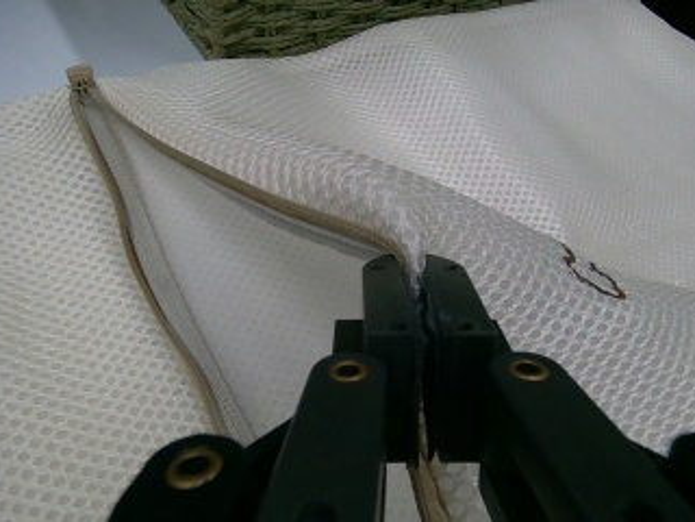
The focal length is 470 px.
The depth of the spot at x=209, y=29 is 23 centimeters.
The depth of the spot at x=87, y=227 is 19 centimeters.
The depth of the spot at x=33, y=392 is 15 centimeters.
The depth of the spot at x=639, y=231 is 24 centimeters.
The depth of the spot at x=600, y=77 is 31 centimeters.
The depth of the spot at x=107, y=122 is 21 centimeters.
